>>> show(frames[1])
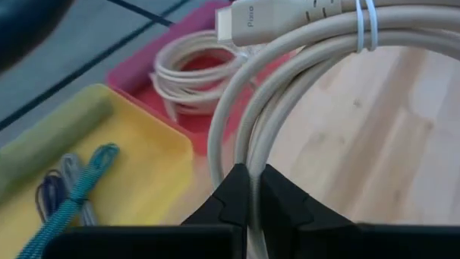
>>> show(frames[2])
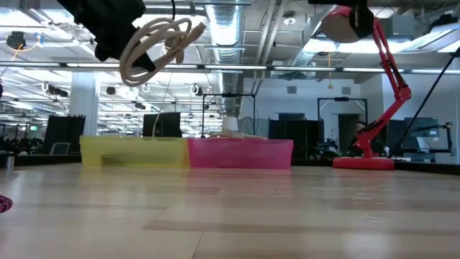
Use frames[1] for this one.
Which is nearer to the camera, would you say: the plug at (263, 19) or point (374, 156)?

The plug at (263, 19).

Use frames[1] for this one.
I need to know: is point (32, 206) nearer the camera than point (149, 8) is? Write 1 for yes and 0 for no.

1

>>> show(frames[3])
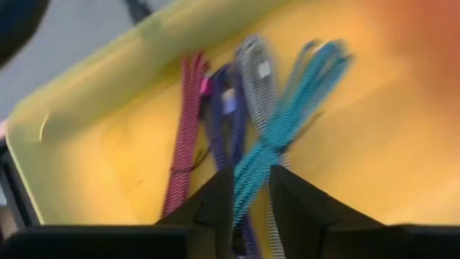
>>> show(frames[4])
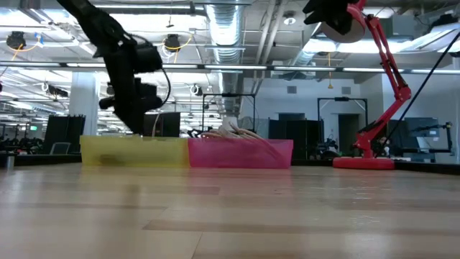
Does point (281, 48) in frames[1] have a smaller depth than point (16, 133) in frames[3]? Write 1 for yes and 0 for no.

1

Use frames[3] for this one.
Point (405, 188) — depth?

0.163 m.

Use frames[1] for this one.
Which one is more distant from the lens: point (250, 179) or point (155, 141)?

Point (155, 141).

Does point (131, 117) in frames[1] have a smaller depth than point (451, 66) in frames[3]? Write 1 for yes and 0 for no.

0

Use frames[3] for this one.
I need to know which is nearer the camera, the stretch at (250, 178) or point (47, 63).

The stretch at (250, 178).

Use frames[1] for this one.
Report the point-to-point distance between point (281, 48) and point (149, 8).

2.517 m.

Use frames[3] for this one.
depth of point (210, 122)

0.178 m.

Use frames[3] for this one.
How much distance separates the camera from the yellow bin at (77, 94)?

0.160 m.

